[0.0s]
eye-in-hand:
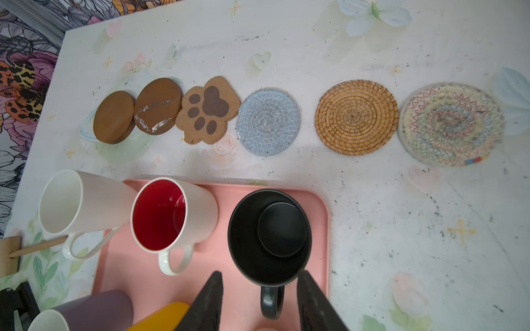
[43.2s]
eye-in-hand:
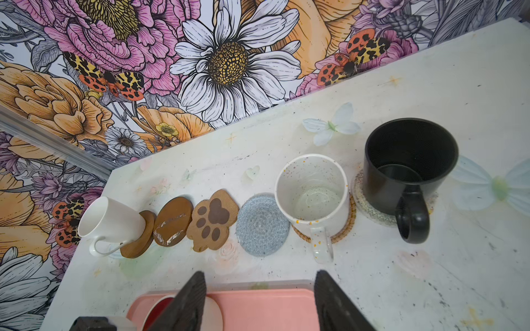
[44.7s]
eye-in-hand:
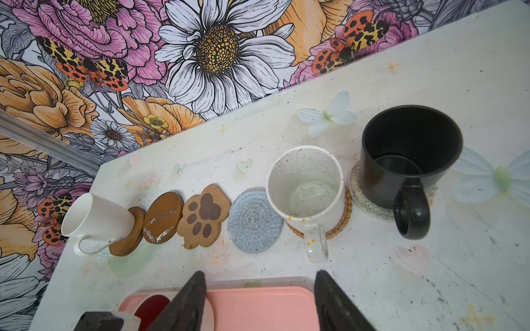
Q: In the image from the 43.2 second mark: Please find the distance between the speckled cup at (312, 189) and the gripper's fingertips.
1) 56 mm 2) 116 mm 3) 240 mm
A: 3
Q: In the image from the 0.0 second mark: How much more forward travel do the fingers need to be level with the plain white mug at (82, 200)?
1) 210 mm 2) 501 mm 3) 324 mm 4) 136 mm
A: 4
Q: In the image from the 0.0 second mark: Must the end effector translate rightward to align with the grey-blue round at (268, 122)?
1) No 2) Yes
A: 2
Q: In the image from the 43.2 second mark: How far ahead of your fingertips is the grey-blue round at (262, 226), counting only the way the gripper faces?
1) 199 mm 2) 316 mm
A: 1
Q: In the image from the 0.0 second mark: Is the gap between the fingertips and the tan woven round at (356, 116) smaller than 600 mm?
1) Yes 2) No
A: 1
